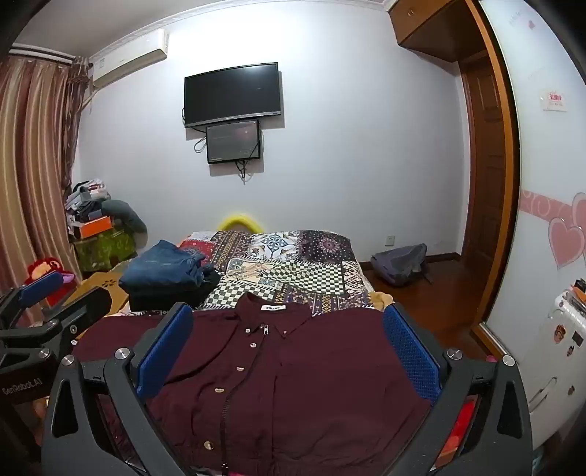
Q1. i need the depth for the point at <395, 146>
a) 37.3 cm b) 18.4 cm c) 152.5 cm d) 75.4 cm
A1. c

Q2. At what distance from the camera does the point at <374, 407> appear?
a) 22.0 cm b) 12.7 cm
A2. a

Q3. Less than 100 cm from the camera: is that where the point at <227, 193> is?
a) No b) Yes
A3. a

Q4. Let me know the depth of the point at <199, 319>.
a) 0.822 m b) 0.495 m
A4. b

